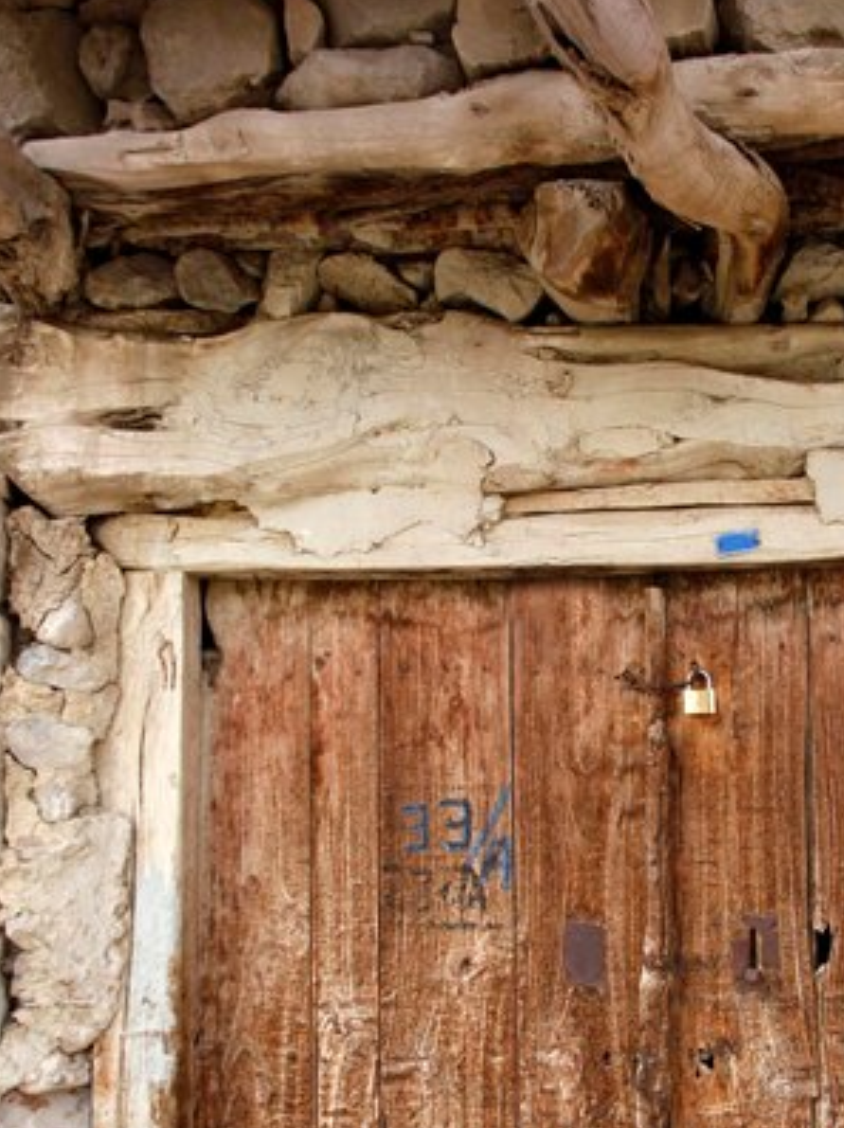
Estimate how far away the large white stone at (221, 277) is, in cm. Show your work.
Edges: (175, 281), (257, 281)
Physical size: about 13.6 cm
Apparent size = 257 - 175 = 82 px
Focal length: about 1200 px
Distance from the camera = focal length * physical size / apparent size = 1200 * 13.6 / 82 = 199.0 cm
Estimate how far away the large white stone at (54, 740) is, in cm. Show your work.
Edges: (5, 746), (93, 738)
Physical size: about 14.5 cm
Apparent size = sqrt((93 - 5)^2 + (746 - 738)^2) = 88 px
Distance from the camera = focal length * physical size / apparent size = 1200 * 14.5 / 88 = 197.7 cm
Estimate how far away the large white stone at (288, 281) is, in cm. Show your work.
Edges: (288, 251), (288, 319)
Physical size: about 11.2 cm
Apparent size = 319 - 251 = 68 px
Distance from the camera = focal length * physical size / apparent size = 1200 * 11.2 / 68 = 197.6 cm
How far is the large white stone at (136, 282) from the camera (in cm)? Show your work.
Edges: (83, 288), (175, 279)
Physical size: about 15.2 cm
Apparent size = sqrt((175 - 83)^2 + (288 - 279)^2) = 92 px
Distance from the camera = focal length * physical size / apparent size = 1200 * 15.2 / 92 = 198.3 cm
